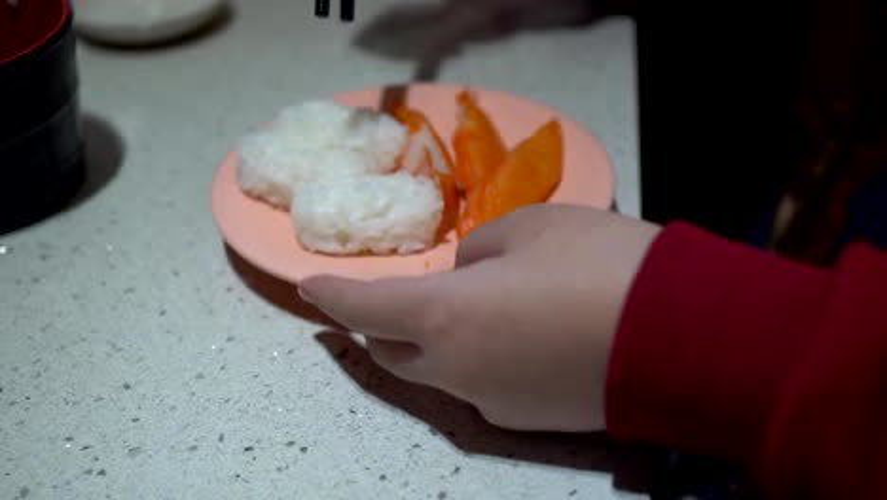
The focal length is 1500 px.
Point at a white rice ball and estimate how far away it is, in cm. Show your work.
Position in the image: (315, 148)
Edge pixels: (237, 169), (402, 127)
Span in the image = √((402 − 237)² + (169 − 127)²) = 170 px
Actual span ≈ 6.8 cm
Depth = focal length × actual span / span in the image = 1500 × 6.8 / 170 = 60.0 cm
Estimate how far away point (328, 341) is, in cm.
54.9
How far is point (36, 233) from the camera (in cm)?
60.7
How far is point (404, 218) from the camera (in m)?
0.555
